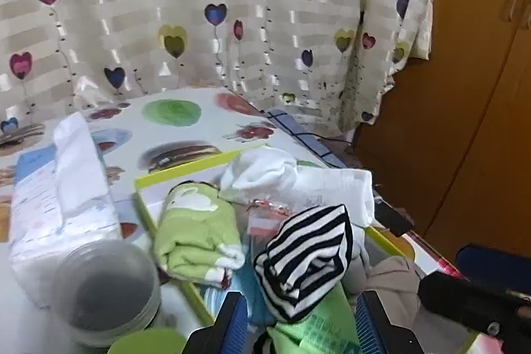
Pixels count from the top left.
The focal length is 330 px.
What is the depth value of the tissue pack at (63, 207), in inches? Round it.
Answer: Looks like 7 inches.
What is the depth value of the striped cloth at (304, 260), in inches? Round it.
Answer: Looks like 7 inches.
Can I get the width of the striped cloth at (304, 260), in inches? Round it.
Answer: About 2 inches, judging by the image.
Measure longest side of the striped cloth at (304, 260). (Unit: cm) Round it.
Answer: I'd guess 7 centimetres.
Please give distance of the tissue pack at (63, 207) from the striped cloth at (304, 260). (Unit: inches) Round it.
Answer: I'd say 6 inches.
